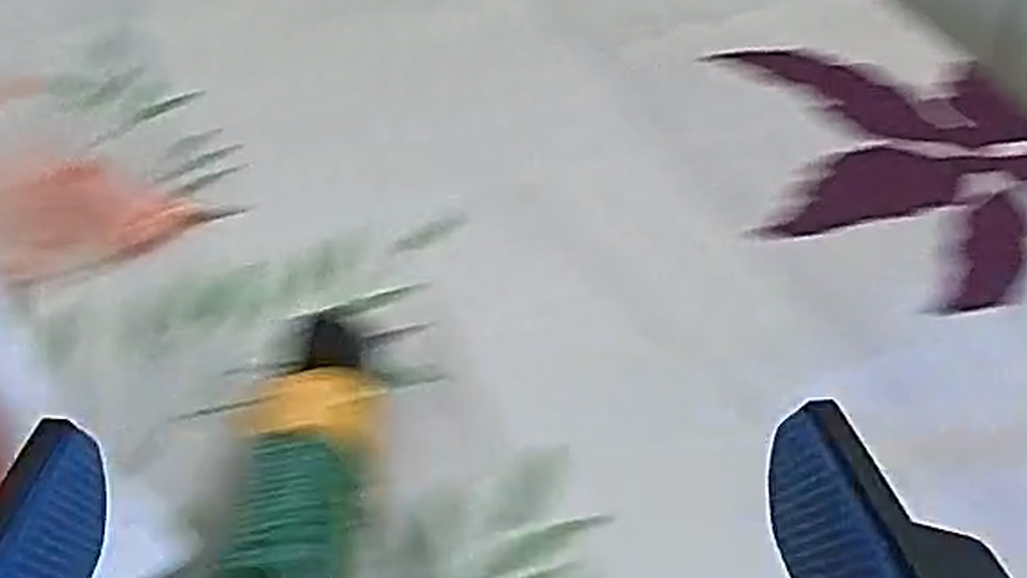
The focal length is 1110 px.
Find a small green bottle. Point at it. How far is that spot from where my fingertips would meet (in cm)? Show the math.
Where the fingertips would meet: pixel (433, 440), depth ≈ 13.1 cm
Small green bottle: pixel (313, 425), depth ≈ 19.1 cm
Forward = object depth - fingertip depth = 19.1 - 13.1 = 6.0 cm
Right of the fingertips ≈ -2.1 cm
Down from the fingertips ≈ 1.3 cm
Total distance = sqrt(forward^2 + right^2 + down^2) = sqrt(6.0^2 + (-2.1)^2 + 1.3^2) = 6.5 cm
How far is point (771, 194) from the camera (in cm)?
26.8
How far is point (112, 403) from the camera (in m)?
0.23
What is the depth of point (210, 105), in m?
0.32
